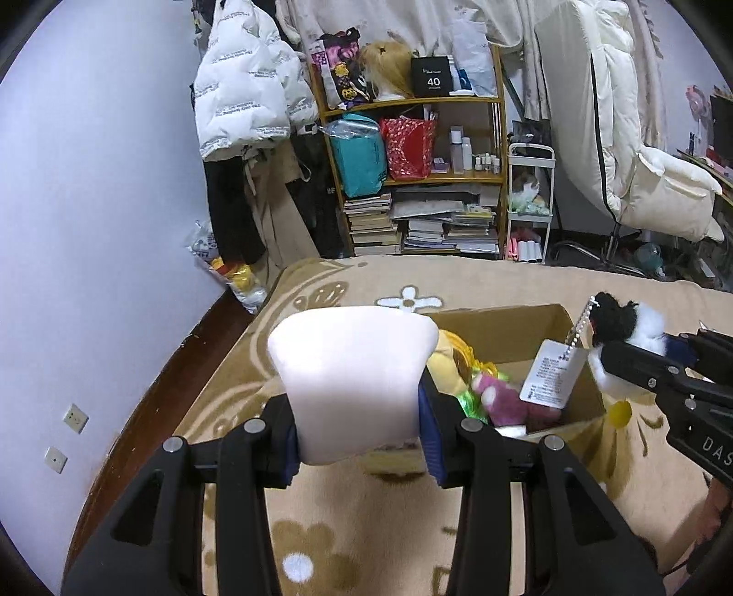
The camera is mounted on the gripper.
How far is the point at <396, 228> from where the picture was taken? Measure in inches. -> 46.3 in
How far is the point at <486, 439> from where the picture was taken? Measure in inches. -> 2.7 in
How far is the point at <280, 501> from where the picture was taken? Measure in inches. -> 10.3 in
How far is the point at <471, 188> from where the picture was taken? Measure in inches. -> 41.8 in
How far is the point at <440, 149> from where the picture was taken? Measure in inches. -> 41.8 in
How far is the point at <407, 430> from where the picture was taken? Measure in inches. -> 3.6 in
